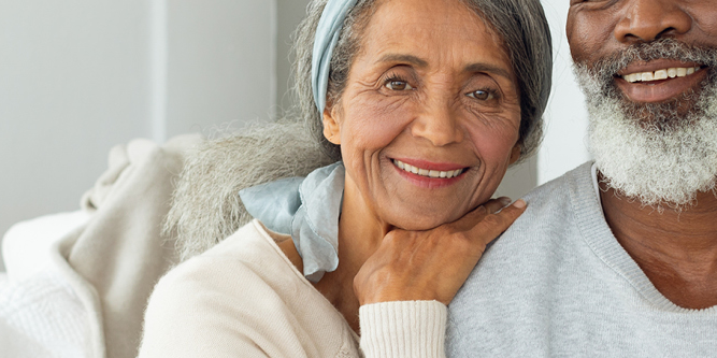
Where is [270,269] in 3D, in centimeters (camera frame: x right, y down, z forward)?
(-8, 8, 127)

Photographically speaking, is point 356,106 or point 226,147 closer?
point 356,106

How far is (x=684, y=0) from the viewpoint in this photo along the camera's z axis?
3.93 feet

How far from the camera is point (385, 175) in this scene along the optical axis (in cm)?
130

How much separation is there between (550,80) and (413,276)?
0.26m

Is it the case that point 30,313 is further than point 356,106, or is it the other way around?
point 30,313

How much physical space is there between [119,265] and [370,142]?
2.12 ft

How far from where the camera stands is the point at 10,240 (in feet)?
6.97

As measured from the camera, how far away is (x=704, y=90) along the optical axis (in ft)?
3.96

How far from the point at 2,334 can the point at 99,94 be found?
4.26ft

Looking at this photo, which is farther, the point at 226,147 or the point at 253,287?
the point at 226,147

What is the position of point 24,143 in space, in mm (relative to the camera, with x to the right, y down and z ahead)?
(-661, -71, 2706)

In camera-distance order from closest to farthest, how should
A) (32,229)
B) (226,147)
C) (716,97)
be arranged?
(716,97) → (226,147) → (32,229)

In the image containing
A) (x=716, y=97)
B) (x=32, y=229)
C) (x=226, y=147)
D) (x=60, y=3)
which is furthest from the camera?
(x=60, y=3)

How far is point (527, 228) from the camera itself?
51.1 inches

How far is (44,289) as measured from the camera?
1.76 meters

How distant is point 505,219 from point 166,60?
6.23ft

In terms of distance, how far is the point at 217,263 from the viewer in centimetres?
126

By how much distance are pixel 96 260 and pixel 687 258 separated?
0.85 m

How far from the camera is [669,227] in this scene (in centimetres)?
126

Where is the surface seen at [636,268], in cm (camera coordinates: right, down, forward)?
(25, 8, 125)

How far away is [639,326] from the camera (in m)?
1.21

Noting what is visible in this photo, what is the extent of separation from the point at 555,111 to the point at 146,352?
1614 mm
